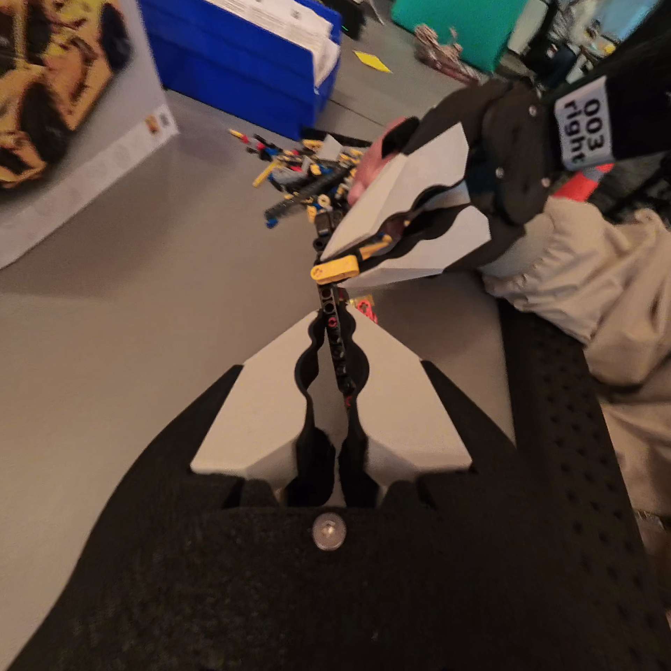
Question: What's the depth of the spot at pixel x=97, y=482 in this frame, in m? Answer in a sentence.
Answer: The distance between the lens and the spot at pixel x=97, y=482 is 0.162 metres.

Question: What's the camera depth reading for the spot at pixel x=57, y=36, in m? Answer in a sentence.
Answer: In this image, the depth of the spot at pixel x=57, y=36 is roughly 0.199 metres.

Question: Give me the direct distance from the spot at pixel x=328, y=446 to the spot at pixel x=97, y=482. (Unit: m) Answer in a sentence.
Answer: The distance separating the spot at pixel x=328, y=446 and the spot at pixel x=97, y=482 is roughly 0.140 metres.

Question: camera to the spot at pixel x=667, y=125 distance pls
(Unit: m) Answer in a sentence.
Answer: Looking through the camera, the spot at pixel x=667, y=125 is about 0.119 metres away.

